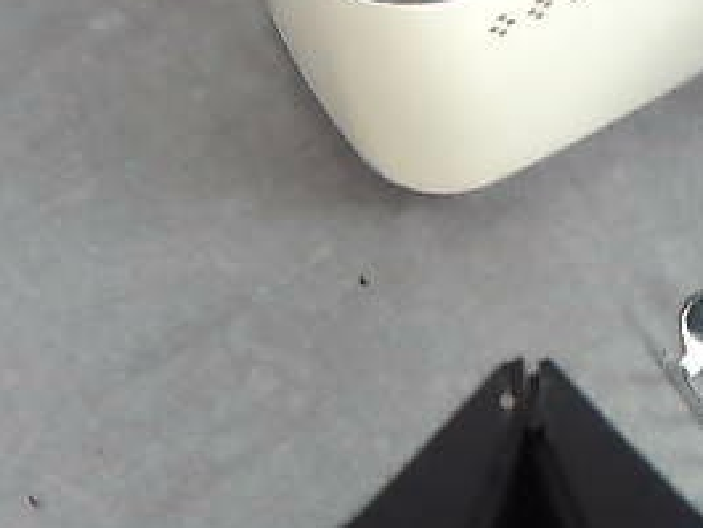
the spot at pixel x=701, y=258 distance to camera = 0.484 m
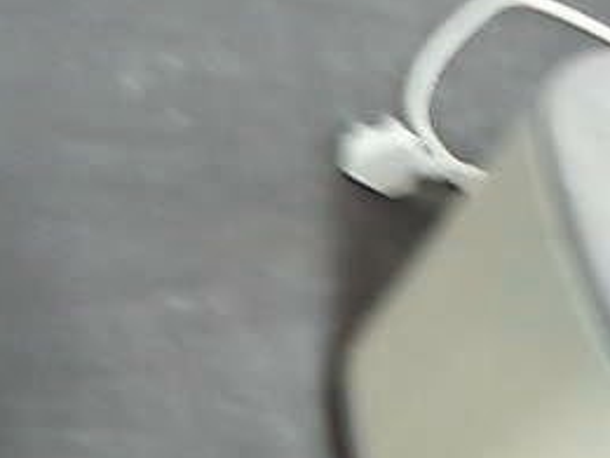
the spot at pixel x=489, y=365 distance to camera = 0.338 m
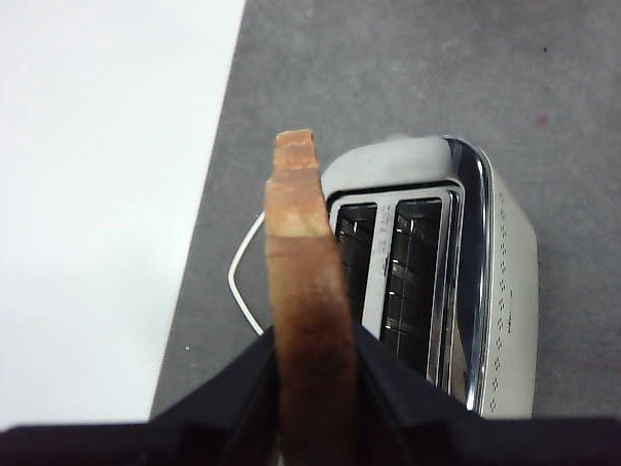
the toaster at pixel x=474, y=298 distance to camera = 0.301 m
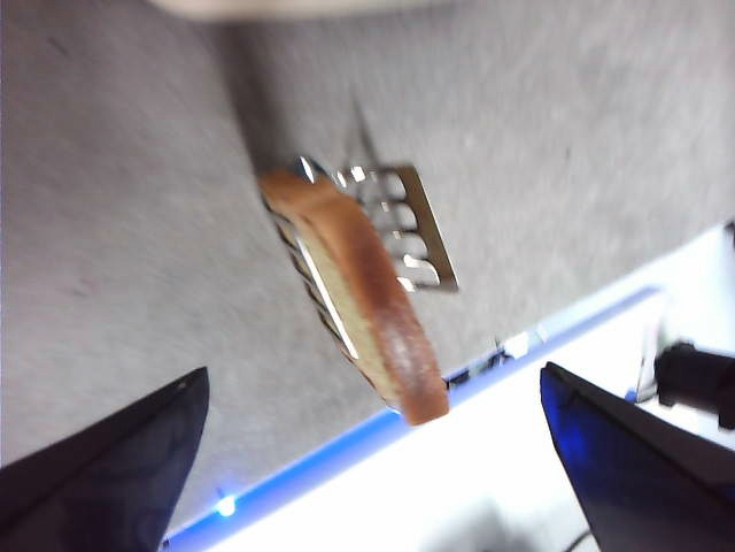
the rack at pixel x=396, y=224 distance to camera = 0.344 m
